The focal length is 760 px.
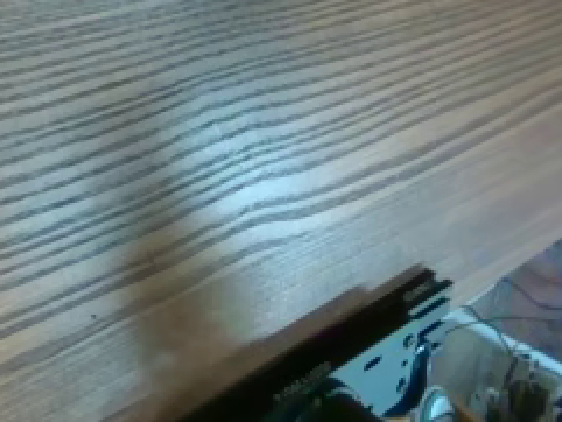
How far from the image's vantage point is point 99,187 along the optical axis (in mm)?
304

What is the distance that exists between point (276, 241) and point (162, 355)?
0.08 metres

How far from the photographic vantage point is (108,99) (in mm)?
288

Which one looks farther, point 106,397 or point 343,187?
point 343,187

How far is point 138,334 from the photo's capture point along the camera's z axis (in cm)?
36.0

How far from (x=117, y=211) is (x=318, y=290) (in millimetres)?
173

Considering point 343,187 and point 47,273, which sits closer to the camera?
point 47,273

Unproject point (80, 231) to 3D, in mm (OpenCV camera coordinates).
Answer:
(-83, 9, 307)

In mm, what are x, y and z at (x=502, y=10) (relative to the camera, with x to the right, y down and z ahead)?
(130, -121, 473)

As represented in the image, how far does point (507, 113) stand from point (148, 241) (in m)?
0.29

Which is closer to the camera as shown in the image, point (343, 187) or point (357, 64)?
point (357, 64)

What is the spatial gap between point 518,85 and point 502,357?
2.36 m

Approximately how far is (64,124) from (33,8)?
4.8 cm

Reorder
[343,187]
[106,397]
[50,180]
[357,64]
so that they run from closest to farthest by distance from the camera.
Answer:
[50,180] < [106,397] < [357,64] < [343,187]

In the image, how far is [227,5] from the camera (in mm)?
313

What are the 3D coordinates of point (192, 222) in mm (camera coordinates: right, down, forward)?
(-42, 5, 354)

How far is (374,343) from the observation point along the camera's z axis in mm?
478

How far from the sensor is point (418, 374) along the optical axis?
0.54 m

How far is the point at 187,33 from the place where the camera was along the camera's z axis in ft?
0.99

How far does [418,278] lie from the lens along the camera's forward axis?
0.54m

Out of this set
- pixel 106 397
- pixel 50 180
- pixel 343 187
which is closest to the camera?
pixel 50 180

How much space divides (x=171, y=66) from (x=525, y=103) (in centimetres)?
31.7

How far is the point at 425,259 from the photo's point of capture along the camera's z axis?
0.54 m
